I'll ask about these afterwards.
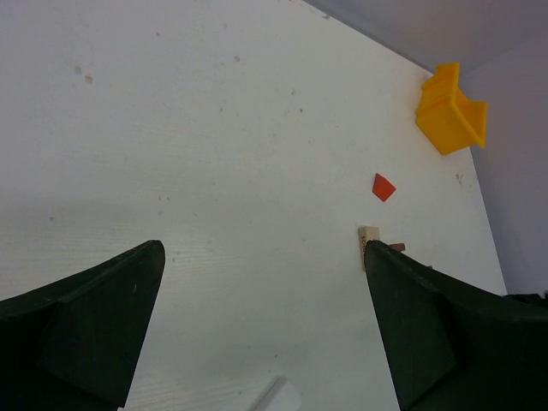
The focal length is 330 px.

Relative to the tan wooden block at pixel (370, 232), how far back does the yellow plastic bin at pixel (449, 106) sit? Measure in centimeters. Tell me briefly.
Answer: Estimated 11.9cm.
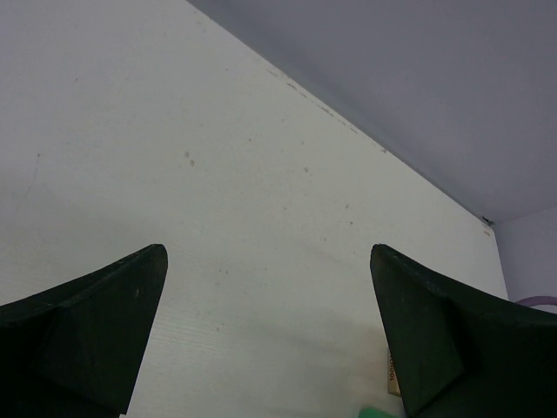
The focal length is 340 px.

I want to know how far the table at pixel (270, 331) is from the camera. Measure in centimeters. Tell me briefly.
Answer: Somewhere near 36.9cm.
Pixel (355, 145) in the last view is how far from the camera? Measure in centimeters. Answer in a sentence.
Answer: Pixel (355, 145) in the last view sits about 60.4cm away.
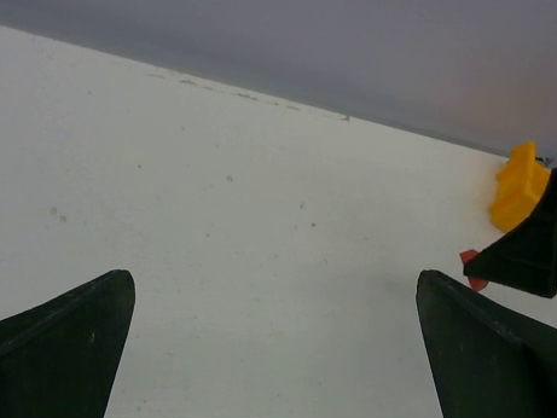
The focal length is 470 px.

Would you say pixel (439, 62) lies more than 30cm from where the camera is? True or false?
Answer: True.
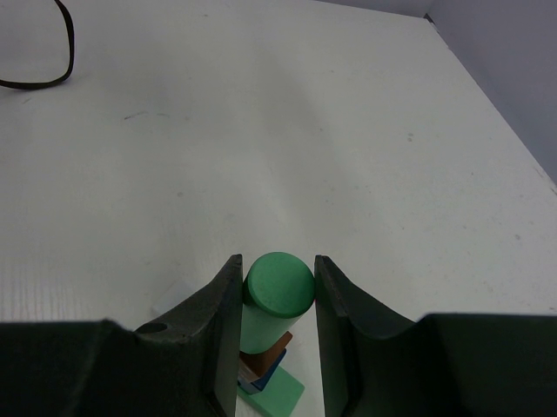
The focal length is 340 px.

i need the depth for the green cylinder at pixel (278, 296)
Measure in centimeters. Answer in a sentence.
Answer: It's 12.6cm away.
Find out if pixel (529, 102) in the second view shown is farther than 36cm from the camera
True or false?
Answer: True.
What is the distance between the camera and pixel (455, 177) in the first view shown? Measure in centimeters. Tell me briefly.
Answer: Looks like 69.7cm.
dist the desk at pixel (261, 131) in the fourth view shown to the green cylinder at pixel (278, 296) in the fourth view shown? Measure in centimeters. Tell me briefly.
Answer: Just about 27.9cm.
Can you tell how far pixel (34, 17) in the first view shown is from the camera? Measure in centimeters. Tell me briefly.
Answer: Depth: 28.4cm.
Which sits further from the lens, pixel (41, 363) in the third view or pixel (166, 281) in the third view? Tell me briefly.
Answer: Probably pixel (166, 281) in the third view.
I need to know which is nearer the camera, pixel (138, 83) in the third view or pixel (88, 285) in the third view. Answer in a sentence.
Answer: Pretty sure it's pixel (88, 285) in the third view.
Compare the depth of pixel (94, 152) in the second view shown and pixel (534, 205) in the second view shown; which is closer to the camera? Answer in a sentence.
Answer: Pretty sure it's pixel (94, 152) in the second view shown.
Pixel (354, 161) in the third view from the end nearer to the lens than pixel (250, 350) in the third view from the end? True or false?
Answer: False.
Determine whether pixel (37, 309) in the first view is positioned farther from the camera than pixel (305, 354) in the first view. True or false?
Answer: False.
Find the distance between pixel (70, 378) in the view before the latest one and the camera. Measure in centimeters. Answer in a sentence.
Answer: That's 11.0cm.
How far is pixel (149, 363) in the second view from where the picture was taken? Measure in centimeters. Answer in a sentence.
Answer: The depth is 28.6cm.
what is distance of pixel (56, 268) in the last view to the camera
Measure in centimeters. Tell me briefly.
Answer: About 23.7cm from the camera.
